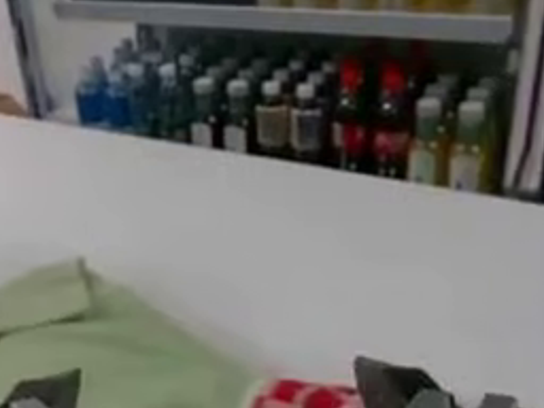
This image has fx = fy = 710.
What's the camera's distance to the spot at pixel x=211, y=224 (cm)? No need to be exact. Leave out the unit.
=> 45
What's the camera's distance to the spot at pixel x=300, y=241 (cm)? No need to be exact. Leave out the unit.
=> 43
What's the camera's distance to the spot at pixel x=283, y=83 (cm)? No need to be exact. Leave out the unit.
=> 133
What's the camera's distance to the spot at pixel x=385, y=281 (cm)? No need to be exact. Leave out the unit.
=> 39
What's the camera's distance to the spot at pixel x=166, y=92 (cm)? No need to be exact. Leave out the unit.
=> 139
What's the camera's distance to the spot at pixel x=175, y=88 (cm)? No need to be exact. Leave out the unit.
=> 139
